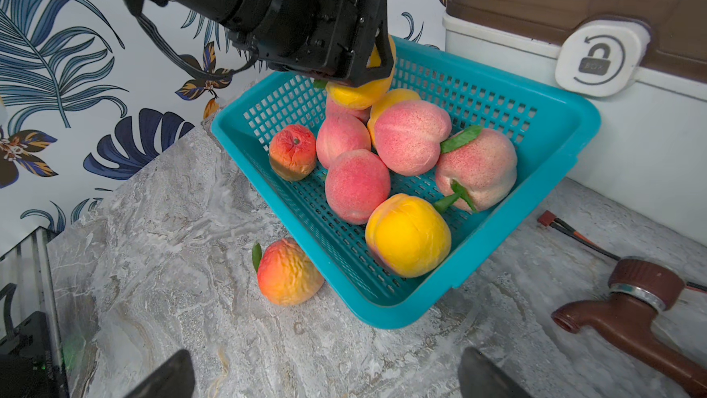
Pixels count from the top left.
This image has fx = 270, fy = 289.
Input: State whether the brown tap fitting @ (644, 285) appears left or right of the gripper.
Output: Right.
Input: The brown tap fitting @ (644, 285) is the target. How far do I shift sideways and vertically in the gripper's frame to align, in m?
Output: Right by 0.246 m, then down by 0.055 m.
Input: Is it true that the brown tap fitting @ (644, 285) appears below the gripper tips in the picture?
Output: No.
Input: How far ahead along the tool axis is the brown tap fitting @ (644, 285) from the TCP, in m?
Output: 0.104 m.
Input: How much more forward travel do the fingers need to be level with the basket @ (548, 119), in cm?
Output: 19.9 cm.
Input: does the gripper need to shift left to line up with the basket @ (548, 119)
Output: No.
